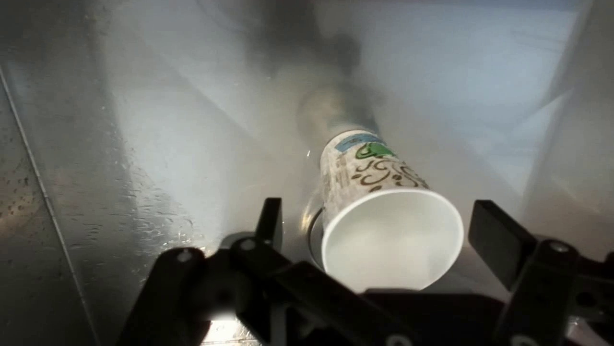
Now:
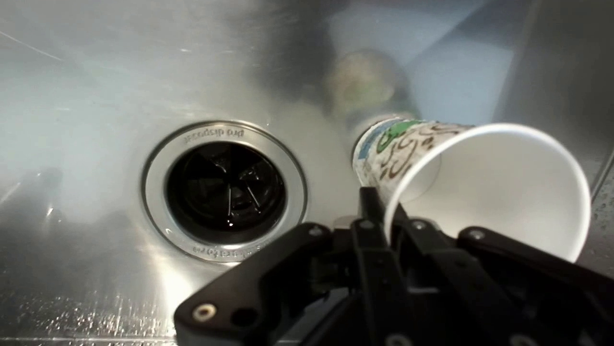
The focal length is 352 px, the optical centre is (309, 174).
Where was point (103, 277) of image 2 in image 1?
hidden
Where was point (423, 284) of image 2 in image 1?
on the gripper
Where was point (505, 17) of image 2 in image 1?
[573, 103]
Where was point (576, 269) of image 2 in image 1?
on the gripper
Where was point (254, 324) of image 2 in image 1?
on the gripper
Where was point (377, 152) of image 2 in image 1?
moved
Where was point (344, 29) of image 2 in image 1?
[458, 122]
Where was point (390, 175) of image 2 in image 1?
moved
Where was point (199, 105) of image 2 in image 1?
hidden
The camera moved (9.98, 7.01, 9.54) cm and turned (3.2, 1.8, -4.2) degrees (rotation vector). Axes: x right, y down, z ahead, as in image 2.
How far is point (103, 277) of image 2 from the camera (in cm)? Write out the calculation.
Same point in image 1: hidden, so can't triangulate
Estimated depth ≈ 27.5 cm
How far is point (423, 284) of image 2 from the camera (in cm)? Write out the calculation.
Same point in image 1: it moves with the camera, so can't triangulate
Estimated depth ≈ 10.7 cm
